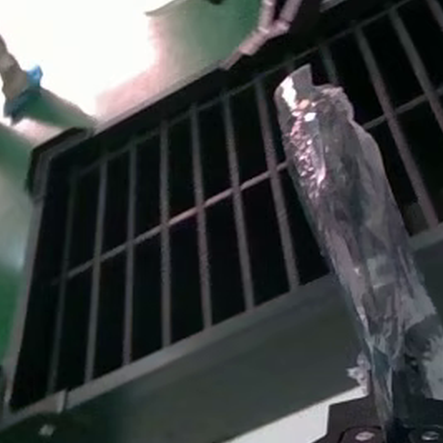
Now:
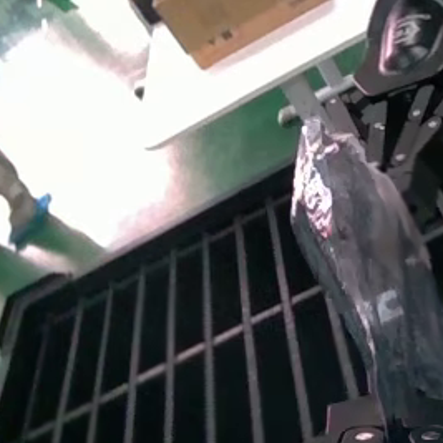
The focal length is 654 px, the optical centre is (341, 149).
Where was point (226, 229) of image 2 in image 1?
[246, 84]
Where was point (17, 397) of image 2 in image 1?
[53, 240]
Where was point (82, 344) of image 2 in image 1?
[110, 193]
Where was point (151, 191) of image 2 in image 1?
[145, 64]
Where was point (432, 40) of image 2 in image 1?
moved
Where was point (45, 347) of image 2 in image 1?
[74, 197]
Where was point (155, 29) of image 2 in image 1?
out of view
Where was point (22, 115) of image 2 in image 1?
out of view
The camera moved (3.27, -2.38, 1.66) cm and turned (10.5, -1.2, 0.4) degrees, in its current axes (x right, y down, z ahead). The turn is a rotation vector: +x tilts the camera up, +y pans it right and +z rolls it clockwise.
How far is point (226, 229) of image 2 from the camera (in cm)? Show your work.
Match in image 1: (246, 84)
Lens distortion: small
Corrected for the turn = (246, 84) rotated by (-10.5, 1.2, -0.4) degrees = (260, 205)
Parallax in x = 260 - 226 = 34 px
Pixels from centre = 260 - 341 = -81 px
Depth = (focal length * move right - pixels from centre * move ahead) / parallax = (654 * 3.27 - (-81) * 1.66) / 34 = (2138.58 - (-134.46)) / 34 = 2273.04 / 34 = 66.9 cm
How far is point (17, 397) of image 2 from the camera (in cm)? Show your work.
Match in image 1: (53, 240)
Lens distortion: too large to triangulate
Estimated depth: about 60.6 cm
